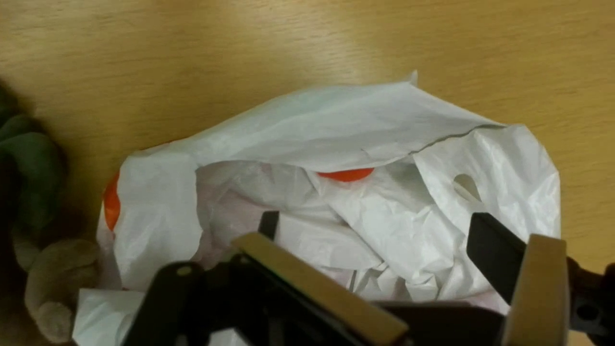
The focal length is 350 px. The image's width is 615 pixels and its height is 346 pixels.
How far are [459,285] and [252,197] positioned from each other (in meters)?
0.167

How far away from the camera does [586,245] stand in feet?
1.068

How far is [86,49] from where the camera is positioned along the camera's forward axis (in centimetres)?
26.5

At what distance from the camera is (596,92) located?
0.309m

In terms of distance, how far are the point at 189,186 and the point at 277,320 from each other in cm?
14.2

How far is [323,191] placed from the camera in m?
0.282

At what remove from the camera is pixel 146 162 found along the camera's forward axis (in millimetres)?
217

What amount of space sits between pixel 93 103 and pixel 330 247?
0.213 m

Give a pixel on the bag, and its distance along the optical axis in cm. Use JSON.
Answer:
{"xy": [331, 113], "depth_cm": 18.8}

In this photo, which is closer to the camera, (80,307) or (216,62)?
(80,307)

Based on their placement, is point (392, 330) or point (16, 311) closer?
point (392, 330)

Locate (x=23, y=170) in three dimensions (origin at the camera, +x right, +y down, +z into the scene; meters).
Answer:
(-0.202, -0.003, 0.249)

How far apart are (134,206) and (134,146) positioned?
0.211ft

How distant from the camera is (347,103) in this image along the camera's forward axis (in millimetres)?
183

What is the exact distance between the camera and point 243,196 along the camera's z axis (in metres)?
0.279

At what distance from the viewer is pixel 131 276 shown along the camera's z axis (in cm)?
24.0

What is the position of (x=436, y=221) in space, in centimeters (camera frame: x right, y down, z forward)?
(9.1, 3.3, 25.3)

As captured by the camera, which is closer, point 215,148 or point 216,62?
point 215,148
